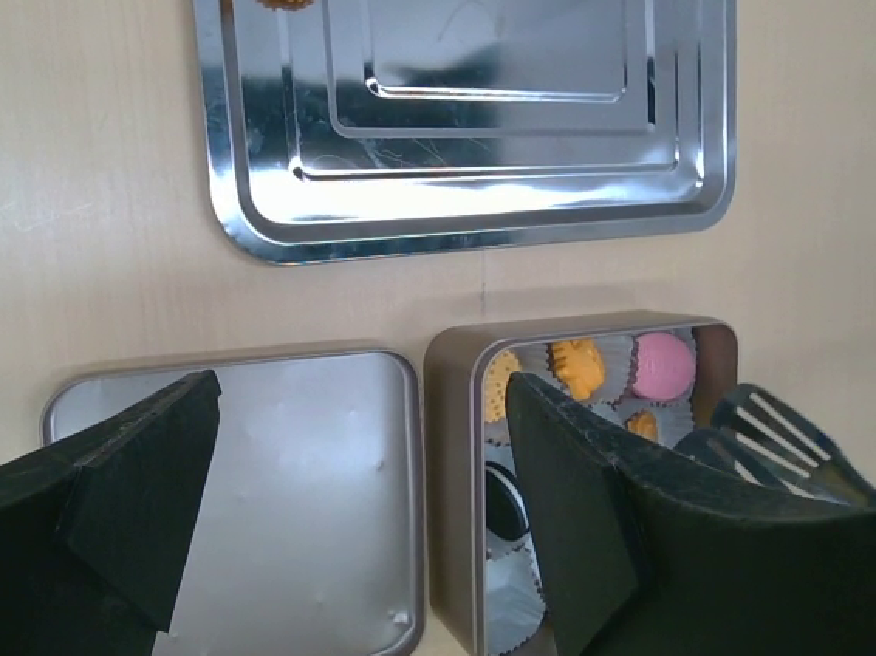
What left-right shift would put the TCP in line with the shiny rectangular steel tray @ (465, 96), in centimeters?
right: 5.2
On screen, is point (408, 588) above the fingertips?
no
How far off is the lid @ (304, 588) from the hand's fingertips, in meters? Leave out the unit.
0.224
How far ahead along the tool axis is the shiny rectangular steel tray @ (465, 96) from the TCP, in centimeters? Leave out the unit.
22.7
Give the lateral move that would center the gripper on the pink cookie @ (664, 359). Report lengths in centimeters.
right: 18.3
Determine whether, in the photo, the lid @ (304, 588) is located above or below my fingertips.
below
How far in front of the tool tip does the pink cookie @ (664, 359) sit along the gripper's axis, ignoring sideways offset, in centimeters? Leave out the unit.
13.6
